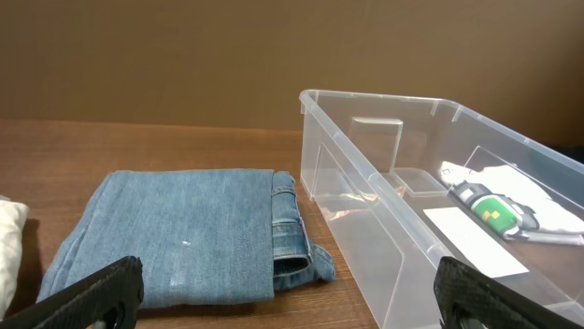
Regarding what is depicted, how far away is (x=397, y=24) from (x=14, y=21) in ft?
2.090

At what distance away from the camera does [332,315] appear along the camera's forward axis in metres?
0.280

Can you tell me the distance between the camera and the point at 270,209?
0.321 m

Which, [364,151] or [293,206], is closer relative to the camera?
[293,206]

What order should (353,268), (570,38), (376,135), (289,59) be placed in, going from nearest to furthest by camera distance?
(353,268)
(376,135)
(289,59)
(570,38)

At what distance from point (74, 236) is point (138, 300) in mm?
233

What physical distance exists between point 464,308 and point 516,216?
0.420 m

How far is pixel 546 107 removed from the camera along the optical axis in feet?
2.410

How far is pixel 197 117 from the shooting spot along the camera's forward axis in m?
0.598

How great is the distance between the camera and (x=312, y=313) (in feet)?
0.915

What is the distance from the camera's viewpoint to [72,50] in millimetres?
502

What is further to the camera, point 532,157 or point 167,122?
point 167,122

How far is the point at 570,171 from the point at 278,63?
0.453 meters

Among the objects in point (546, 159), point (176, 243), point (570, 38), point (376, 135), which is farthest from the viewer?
point (570, 38)

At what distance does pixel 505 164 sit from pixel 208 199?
389mm

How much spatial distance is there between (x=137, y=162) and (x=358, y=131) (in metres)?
0.345

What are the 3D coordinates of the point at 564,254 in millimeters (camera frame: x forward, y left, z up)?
(371, -337, -111)

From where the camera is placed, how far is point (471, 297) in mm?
77

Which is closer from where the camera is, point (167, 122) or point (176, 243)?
point (176, 243)

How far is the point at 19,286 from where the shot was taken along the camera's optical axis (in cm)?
26.6

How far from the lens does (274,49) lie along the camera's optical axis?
0.553 metres

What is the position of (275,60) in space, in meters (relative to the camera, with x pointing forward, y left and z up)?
(0.564, 0.031, 0.194)

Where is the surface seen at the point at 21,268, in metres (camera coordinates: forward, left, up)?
(0.281, 0.253, -0.098)
